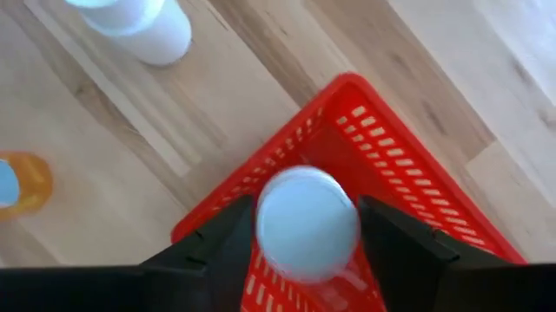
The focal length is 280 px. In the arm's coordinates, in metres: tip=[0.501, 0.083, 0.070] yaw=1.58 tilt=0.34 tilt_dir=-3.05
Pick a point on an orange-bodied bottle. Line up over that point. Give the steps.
Orange-bodied bottle: at (22, 184)
Going straight down, the gripper lands at: (309, 204)
Offset right in the picture ≈ -0.159 m
Offset up in the picture ≈ 0.002 m
Picture right, in the arm's axes = (cos(yaw), sin(yaw)) = (cos(1.58), sin(1.58)) = (-0.009, 1.000)
Picture up, in the arm's axes = (-sin(yaw), cos(yaw)) = (-1.000, -0.009)
Move = offset right × picture right + offset up × picture up = -0.159 × (-0.009, 1.000) + 0.002 × (-1.000, -0.009) = (-0.001, -0.159) m
Target = tip + move = (0.501, 0.083) + (-0.001, -0.159) = (0.500, -0.076) m
Distance to move = √((-0.001)² + (-0.159)²) = 0.159 m
Lined up before moving (within 0.02 m)? 0.159 ≥ 0.02, so no
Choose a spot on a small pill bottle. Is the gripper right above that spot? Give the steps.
Small pill bottle: at (305, 221)
Going straight down, the gripper lands at: (309, 204)
Offset right in the picture ≈ -0.002 m
Offset up in the picture ≈ -0.003 m
Picture right, in the arm's axes = (cos(yaw), sin(yaw)) = (cos(1.58), sin(1.58)) = (-0.009, 1.000)
Picture up, in the arm's axes = (-sin(yaw), cos(yaw)) = (-1.000, -0.009)
Move = offset right × picture right + offset up × picture up = -0.002 × (-0.009, 1.000) + (-0.003) × (-1.000, -0.009) = (0.003, -0.002) m
Target = tip + move = (0.501, 0.083) + (0.003, -0.002) = (0.504, 0.081) m
Distance to move = √(0.003² + (-0.002)²) = 0.004 m
Lined up (within 0.02 m)? 0.004 < 0.02, so yes
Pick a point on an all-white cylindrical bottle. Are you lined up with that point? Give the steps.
All-white cylindrical bottle: at (139, 22)
Going straight down, the gripper lands at: (309, 204)
Offset right in the picture ≈ -0.075 m
Offset up in the picture ≈ 0.079 m
Picture right, in the arm's axes = (cos(yaw), sin(yaw)) = (cos(1.58), sin(1.58)) = (-0.009, 1.000)
Picture up, in the arm's axes = (-sin(yaw), cos(yaw)) = (-1.000, -0.009)
Move = offset right × picture right + offset up × picture up = -0.075 × (-0.009, 1.000) + 0.079 × (-1.000, -0.009) = (-0.078, -0.076) m
Target = tip + move = (0.501, 0.083) + (-0.078, -0.076) = (0.423, 0.007) m
Distance to move = √((-0.078)² + (-0.076)²) = 0.109 m
Lined up (within 0.02 m)? 0.109 ≥ 0.02, so no
